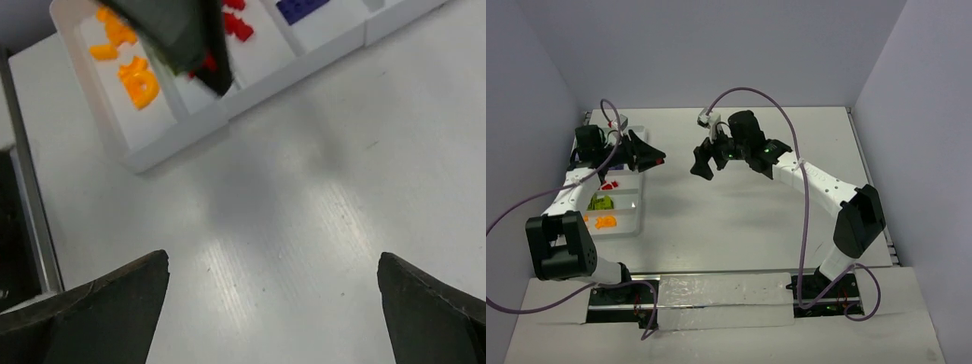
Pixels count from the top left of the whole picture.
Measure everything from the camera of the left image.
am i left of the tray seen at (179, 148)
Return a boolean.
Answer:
false
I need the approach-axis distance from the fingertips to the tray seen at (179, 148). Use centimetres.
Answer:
Close to 24.8 centimetres.
